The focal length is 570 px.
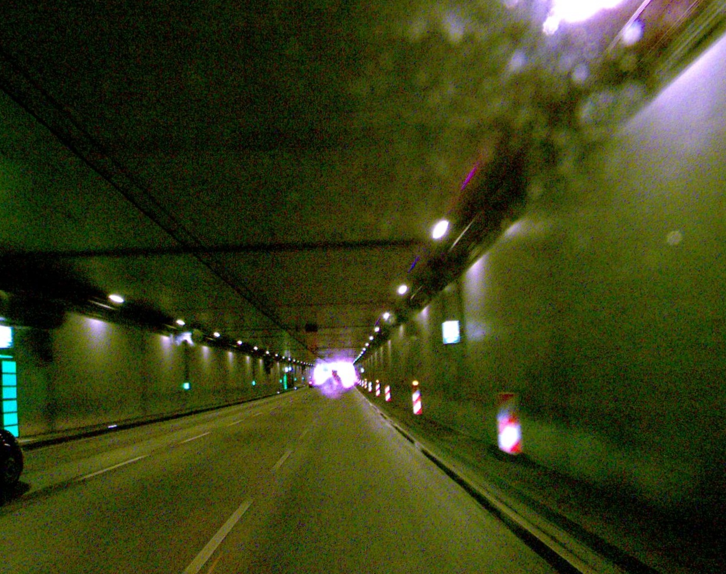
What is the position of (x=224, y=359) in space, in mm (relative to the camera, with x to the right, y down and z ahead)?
(-10896, 5620, 43420)

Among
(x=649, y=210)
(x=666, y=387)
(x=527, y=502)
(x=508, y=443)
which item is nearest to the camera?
(x=666, y=387)

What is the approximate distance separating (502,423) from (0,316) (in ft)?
41.2

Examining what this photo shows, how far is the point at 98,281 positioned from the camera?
1868 centimetres

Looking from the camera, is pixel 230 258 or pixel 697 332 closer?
pixel 697 332

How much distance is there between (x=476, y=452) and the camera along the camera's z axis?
1095 centimetres

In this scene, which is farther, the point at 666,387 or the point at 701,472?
the point at 666,387

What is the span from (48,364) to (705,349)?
1788 cm

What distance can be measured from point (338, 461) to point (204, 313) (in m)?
18.4

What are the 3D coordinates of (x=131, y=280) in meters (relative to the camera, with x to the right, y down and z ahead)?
(-7.74, -0.15, 18.87)

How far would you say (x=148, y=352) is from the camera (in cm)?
2664

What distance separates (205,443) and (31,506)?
7.65 metres

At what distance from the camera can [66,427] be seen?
17.9 metres

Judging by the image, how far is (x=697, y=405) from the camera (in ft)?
17.0

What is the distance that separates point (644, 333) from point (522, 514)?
2346 millimetres

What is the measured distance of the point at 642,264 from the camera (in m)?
6.22

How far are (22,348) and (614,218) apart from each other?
15892 mm

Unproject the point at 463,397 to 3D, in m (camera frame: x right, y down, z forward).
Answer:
(2.65, 2.94, 15.09)

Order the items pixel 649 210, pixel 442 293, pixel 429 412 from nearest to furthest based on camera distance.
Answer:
pixel 649 210 → pixel 442 293 → pixel 429 412

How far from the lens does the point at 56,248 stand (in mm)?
14298

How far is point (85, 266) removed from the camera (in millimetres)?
16485

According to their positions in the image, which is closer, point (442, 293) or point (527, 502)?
point (527, 502)

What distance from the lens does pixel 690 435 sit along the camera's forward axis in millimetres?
5271
